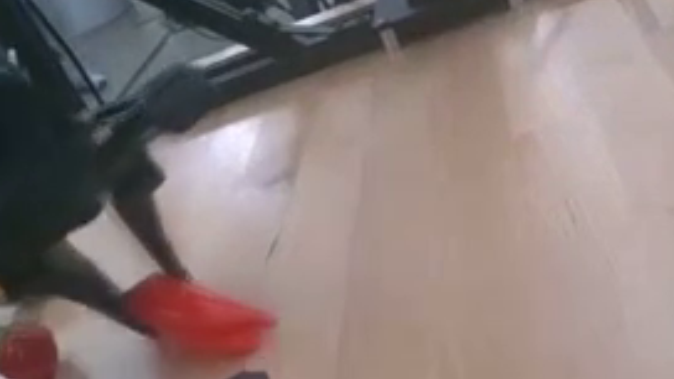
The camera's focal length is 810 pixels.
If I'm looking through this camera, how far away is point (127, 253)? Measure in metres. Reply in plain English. Point (127, 253) lies at roughly 0.522 m from the camera.
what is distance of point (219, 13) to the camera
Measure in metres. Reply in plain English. In camera coordinates, point (219, 13) has a depth of 0.712 m.
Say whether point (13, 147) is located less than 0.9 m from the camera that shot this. yes
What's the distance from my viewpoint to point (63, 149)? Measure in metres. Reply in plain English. The distance between the lens and point (63, 149) is 0.355 m.
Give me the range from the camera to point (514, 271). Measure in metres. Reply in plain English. The distance from the camera to point (514, 271) is 0.353 m.
